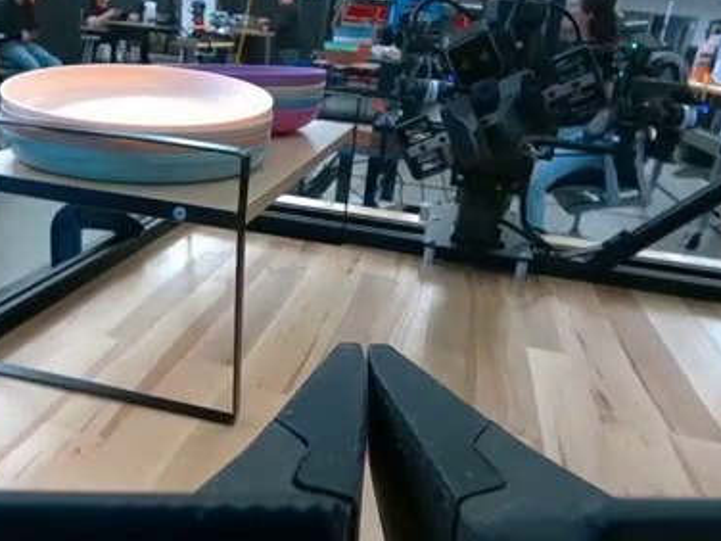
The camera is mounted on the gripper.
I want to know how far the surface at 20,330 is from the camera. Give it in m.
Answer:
Somewhere near 0.48 m.
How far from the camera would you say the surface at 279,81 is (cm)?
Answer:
Roughly 55 cm from the viewpoint.
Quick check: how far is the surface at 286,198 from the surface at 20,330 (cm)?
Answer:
My estimate is 44 cm.
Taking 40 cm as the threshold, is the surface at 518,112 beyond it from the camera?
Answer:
Yes
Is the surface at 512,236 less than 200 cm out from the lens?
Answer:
Yes
